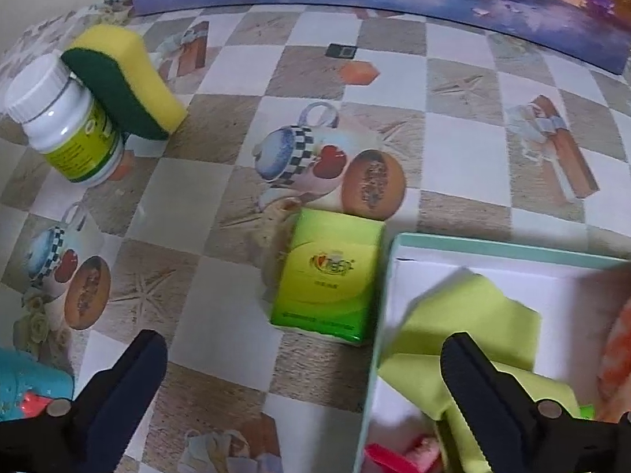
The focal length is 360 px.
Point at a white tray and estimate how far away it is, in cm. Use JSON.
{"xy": [555, 254], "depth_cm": 15.6}
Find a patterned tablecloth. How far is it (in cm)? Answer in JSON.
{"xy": [468, 149], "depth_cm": 21.7}
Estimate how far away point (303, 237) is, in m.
0.18
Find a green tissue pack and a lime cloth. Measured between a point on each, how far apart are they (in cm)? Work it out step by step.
Green tissue pack: at (329, 282), depth ~ 17.0 cm
Lime cloth: at (474, 322), depth ~ 16.4 cm
Offset in the image plane ~ 7.9 cm
Depth offset = 17.0 - 16.4 = 0.6 cm
Total distance = sqrt(offset in the image plane**2 + depth offset**2) = sqrt(7.9**2 + 0.6**2) = 7.9 cm
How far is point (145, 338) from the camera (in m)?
0.09
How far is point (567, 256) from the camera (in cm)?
15.5
